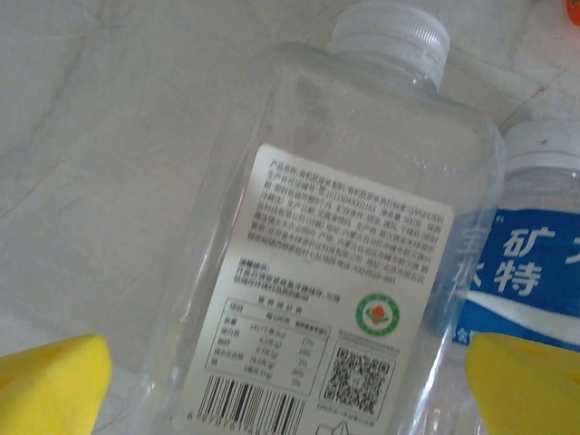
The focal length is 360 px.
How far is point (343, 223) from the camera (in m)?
0.103
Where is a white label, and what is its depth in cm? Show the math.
Position in the image: (333, 257)
Edge pixels: (216, 284), (410, 346)
Size in the image = sqrt((410 - 216)^2 + (346 - 284)^2) = 204 px
Real size: about 5.9 cm
Depth = focal length * real size / size in the image = 360 * 5.9 / 204 = 10.4 cm
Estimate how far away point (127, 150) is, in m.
0.147
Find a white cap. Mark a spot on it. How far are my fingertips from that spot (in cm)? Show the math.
Where the fingertips would meet: pixel (287, 353), depth: about 9.3 cm
White cap: pixel (397, 31), depth: about 10.7 cm
Forward = object depth - fingertip depth = 10.7 - 9.3 = 1.4 cm
Right of the fingertips: about 3.3 cm
Down from the fingertips: about -9.2 cm
Total distance = sqrt(forward^2 + right^2 + down^2) = sqrt(1.4^2 + 3.3^2 + (-9.2)^2) = 9.9 cm
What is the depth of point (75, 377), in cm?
7.8
